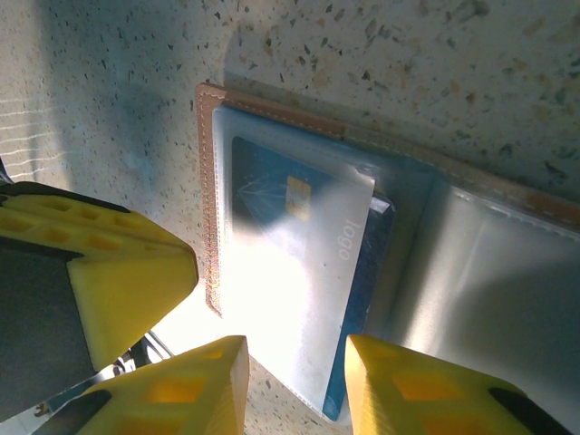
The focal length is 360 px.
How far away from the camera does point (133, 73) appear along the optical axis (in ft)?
0.511

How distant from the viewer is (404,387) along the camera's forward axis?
0.230ft

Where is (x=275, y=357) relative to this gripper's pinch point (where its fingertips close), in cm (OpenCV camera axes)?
(-0.8, 2.0, 4.8)

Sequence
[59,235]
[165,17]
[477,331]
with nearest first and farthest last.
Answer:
[477,331] < [59,235] < [165,17]

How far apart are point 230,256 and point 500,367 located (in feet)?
0.312

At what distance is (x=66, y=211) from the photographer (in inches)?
4.74

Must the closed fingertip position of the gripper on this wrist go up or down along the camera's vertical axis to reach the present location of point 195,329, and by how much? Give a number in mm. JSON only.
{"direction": "down", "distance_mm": 30}

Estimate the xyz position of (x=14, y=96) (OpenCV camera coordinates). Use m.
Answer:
(-0.243, -0.110, 0.309)

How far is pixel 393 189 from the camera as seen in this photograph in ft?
0.261

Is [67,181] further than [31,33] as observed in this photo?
Yes

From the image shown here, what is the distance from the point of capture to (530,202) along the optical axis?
6.9cm

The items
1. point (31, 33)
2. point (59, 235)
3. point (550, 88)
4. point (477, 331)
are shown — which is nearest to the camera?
point (550, 88)

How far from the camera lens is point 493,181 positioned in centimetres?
7.3

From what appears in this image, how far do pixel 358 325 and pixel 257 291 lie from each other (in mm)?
45

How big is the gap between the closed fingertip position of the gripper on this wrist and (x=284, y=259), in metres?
0.031

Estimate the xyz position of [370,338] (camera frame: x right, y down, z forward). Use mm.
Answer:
(19, 28, 86)

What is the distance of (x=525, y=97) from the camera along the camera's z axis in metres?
0.064

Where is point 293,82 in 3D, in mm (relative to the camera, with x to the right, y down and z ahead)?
(1, -39, 98)

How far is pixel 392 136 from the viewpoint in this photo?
84 millimetres

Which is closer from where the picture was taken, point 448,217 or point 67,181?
point 448,217

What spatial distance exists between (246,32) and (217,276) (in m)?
0.102

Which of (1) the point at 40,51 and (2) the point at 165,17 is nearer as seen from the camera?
(2) the point at 165,17

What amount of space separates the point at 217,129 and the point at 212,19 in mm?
34

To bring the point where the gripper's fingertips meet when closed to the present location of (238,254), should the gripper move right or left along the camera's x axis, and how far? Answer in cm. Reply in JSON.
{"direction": "left", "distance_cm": 2.1}

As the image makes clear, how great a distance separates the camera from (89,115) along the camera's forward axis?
0.208 metres

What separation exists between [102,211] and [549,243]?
0.438 feet

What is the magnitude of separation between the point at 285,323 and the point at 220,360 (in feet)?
0.175
